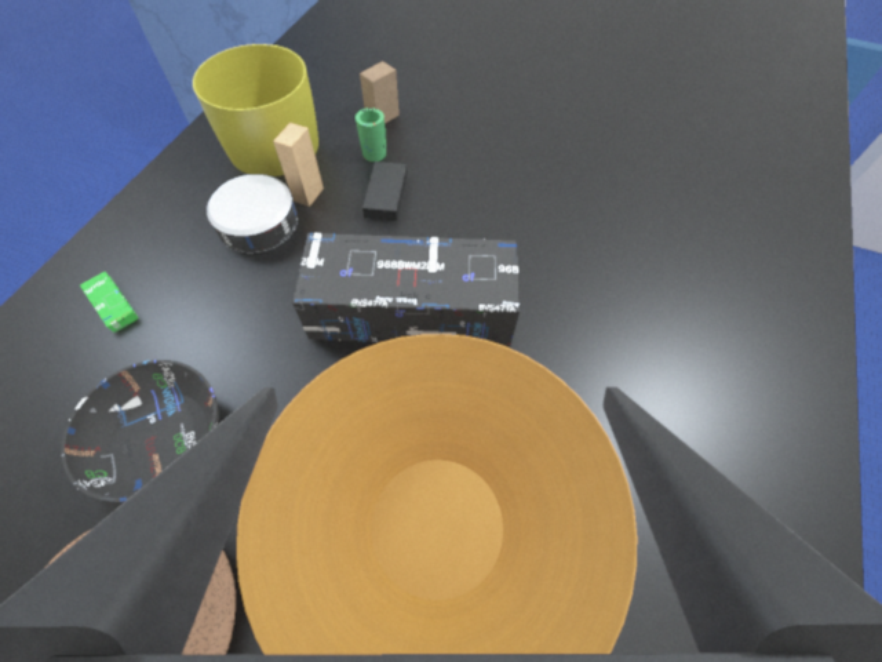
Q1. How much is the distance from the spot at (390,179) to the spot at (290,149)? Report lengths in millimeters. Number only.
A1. 113

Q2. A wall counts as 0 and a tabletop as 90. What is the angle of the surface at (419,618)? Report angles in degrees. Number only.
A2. 43

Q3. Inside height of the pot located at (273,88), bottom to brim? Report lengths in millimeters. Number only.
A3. 87

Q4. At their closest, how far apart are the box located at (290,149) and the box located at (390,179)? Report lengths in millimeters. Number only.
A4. 55

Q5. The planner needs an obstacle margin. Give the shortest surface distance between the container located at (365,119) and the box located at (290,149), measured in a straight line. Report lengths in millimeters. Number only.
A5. 65

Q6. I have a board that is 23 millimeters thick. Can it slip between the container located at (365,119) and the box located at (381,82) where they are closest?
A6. yes

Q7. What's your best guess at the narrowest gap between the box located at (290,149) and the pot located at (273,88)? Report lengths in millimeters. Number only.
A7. 23

